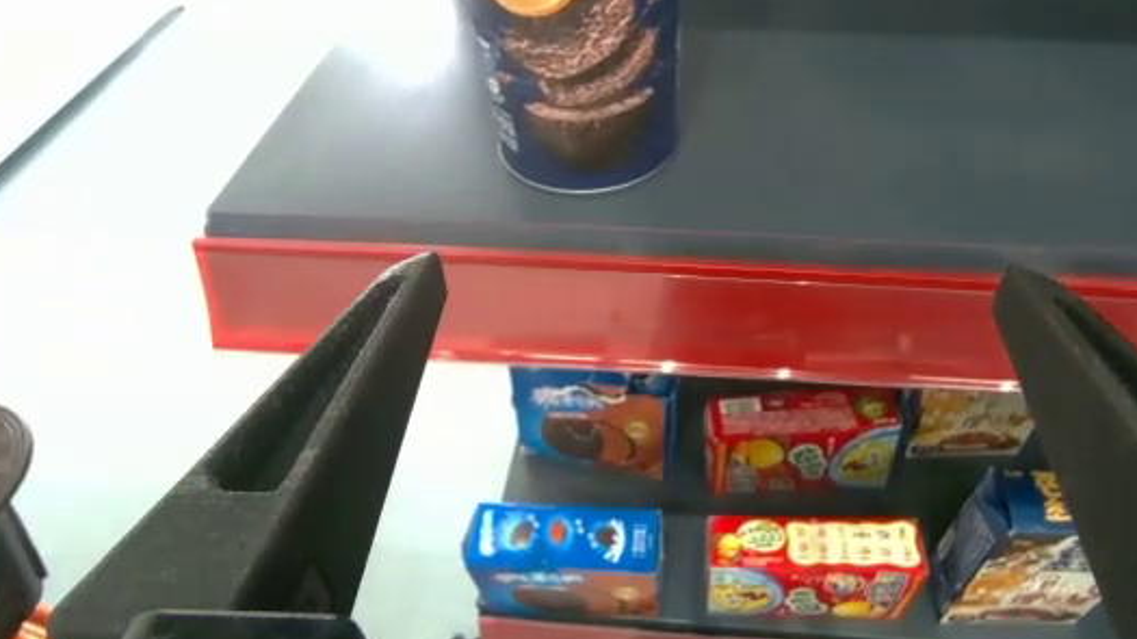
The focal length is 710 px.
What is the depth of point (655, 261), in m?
0.23
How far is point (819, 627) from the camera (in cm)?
51.0
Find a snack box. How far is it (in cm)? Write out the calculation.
Pixel: (804, 566)
Endpoints: (708, 566), (927, 569)
Size in the image = sqrt((927 - 708)**2 + (569 - 566)**2) = 219 px
Actual size ~ 14.6 cm
Depth = focal length * actual size / size in the image = 710 * 14.6 / 219 = 47.3 cm
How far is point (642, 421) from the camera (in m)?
0.57
